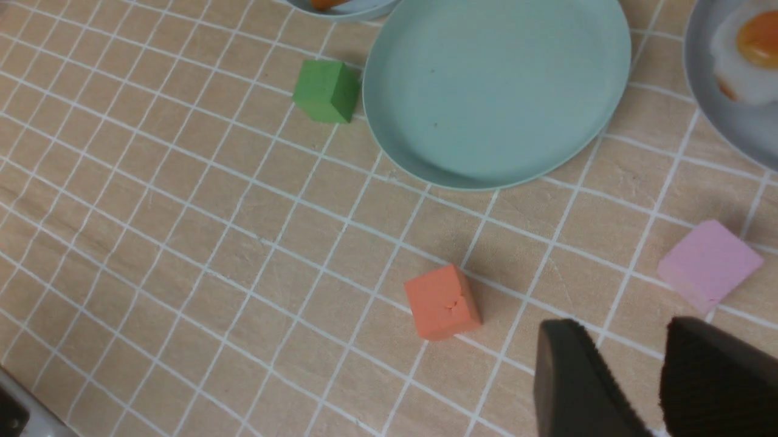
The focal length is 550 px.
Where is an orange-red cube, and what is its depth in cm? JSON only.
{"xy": [444, 310], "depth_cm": 33.0}
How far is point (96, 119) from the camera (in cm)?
53.3
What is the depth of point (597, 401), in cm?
8.0
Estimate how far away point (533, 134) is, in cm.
37.7
